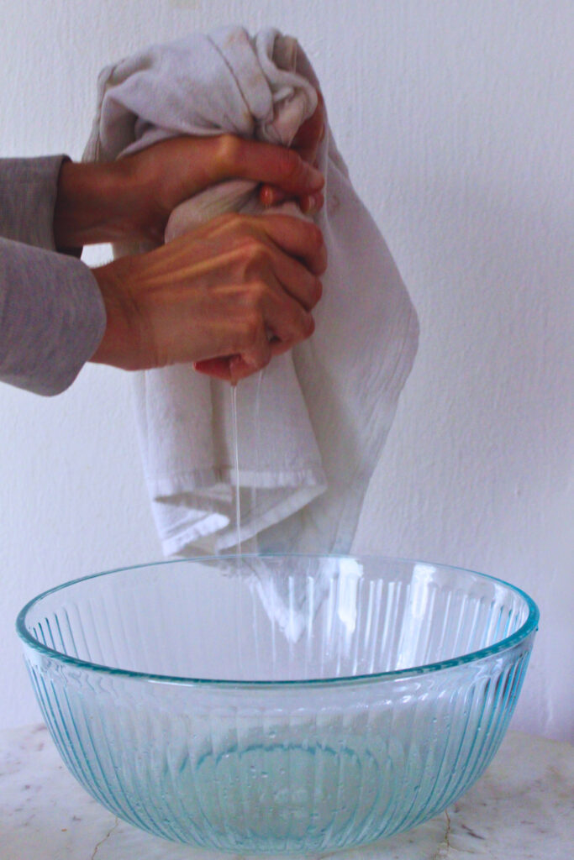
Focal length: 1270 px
The ribbed glass bowl at (280, 693) sits 54.7 centimetres from the camera.
Straight-line distance, the ribbed glass bowl at (280, 693) to the bowl rim at (299, 681): 1.4 centimetres.
Subtracting the depth of the surface at (485, 703) from that of the surface at (450, 109) gives 20.7 centimetres.
The distance separating the surface at (450, 109) and the surface at (485, 703) is roughly 38.8 centimetres.
